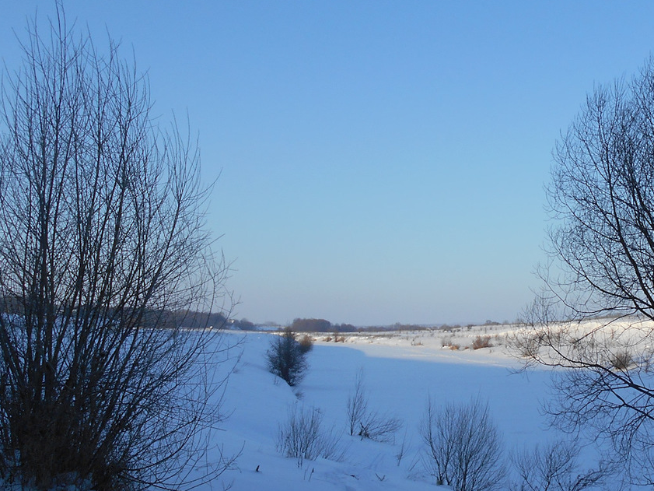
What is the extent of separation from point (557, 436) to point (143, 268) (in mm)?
26185

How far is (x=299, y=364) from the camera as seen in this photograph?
5190cm

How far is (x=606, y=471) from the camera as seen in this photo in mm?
13604

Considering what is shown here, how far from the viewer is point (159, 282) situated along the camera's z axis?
7.04 m

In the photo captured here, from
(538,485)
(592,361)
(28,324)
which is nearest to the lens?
(28,324)

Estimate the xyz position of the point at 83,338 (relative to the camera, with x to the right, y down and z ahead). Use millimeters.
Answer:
(-2449, 1001, 6587)

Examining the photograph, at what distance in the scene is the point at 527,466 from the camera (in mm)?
20803

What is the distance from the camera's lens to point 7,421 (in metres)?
6.37

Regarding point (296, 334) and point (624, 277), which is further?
point (296, 334)

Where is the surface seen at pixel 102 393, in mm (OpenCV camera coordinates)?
(-2291, 1575, 6566)

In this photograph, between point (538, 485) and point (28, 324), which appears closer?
point (28, 324)

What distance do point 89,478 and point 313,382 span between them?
171 feet

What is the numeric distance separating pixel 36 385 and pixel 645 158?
772 centimetres

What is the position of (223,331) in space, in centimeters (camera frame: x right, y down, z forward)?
(-120, 107, 747)

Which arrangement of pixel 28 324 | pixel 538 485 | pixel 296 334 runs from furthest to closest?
pixel 296 334 > pixel 538 485 > pixel 28 324

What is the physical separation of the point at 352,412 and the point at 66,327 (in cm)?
2448

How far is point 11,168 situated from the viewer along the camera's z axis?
22.6 ft

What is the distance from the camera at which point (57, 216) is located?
6820 mm

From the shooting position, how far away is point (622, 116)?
808 centimetres

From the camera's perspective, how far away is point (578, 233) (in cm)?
803

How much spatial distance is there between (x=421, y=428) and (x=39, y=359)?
25.6 m

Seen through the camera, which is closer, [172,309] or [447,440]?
[172,309]

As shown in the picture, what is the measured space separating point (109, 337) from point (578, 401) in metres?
5.90
